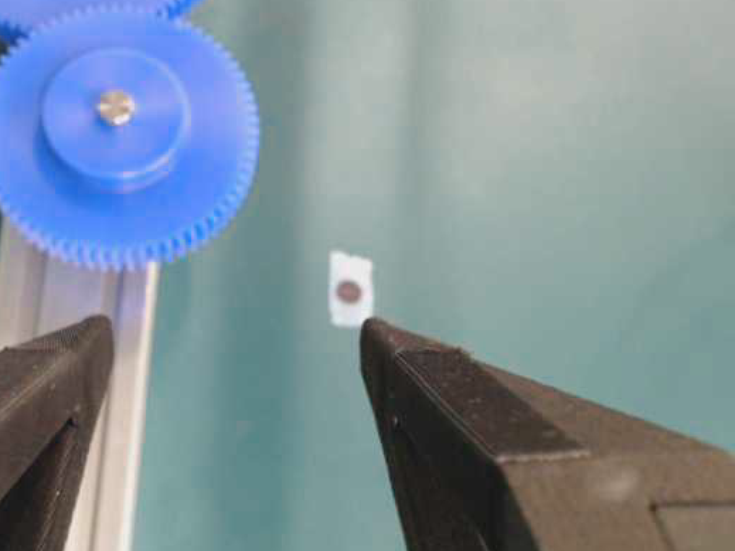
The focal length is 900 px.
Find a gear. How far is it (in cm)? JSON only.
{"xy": [119, 138], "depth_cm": 30.7}
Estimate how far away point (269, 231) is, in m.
0.381
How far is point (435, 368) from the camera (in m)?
0.124
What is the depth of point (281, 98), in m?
0.405
